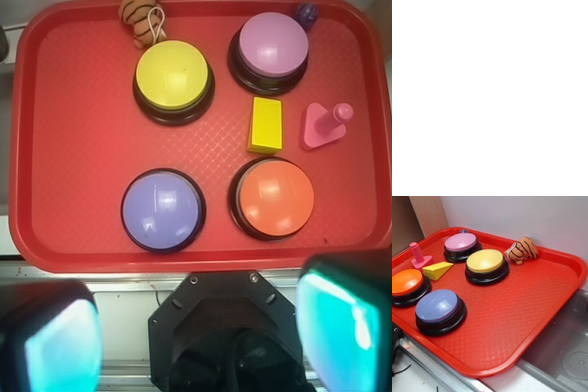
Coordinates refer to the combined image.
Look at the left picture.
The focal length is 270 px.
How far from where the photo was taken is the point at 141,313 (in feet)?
0.94

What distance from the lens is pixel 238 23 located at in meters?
0.30

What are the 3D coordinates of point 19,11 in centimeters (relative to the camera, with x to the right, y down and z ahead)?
(-21.1, -22.0, 29.8)

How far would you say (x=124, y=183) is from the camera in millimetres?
287

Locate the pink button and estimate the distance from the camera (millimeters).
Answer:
(269, 44), 263 millimeters

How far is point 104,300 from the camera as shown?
0.29 meters

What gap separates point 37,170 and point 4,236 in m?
0.09

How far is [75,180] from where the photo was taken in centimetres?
28.7

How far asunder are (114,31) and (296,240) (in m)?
0.31

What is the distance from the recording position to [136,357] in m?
0.28

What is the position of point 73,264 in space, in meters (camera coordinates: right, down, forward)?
(-0.123, 0.069, 0.267)

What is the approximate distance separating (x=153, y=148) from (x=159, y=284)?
0.480ft

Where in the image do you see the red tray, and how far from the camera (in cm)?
(75, 122), 29.2 cm

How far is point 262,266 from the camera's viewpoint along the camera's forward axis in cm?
26.5

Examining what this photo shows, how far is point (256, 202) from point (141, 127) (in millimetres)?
145

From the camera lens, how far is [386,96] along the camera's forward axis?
0.28 meters
